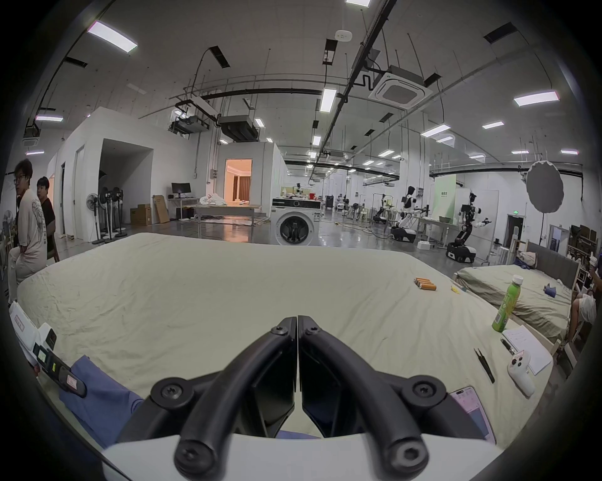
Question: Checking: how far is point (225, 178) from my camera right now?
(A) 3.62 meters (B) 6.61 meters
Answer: B

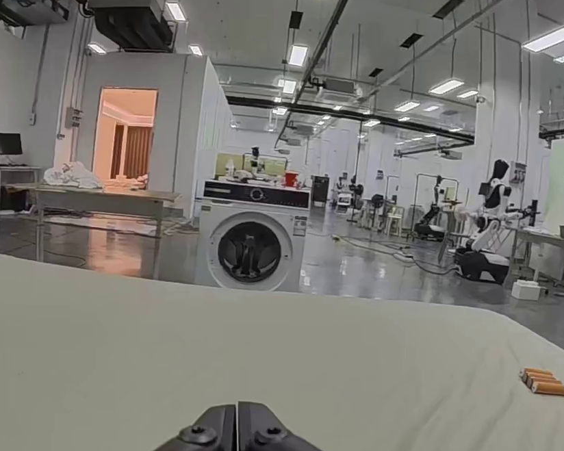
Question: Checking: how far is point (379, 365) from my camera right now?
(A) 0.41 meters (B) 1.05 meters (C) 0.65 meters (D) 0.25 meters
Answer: C

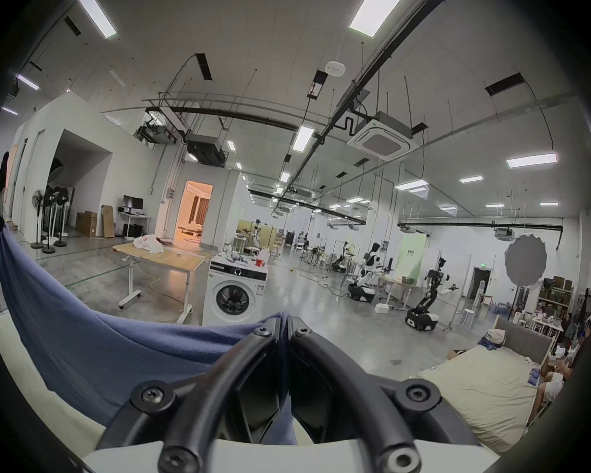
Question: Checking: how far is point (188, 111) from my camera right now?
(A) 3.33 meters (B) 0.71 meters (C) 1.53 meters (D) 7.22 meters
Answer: A

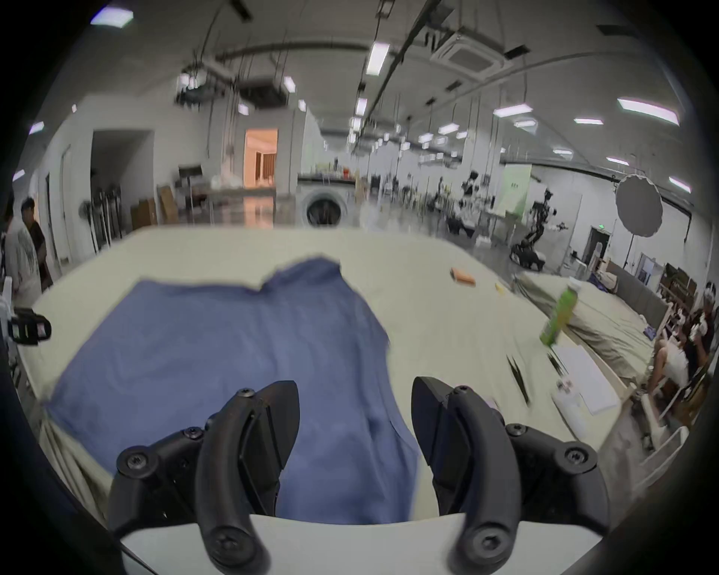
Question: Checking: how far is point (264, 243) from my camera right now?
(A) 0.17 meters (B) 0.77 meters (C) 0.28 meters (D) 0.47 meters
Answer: B

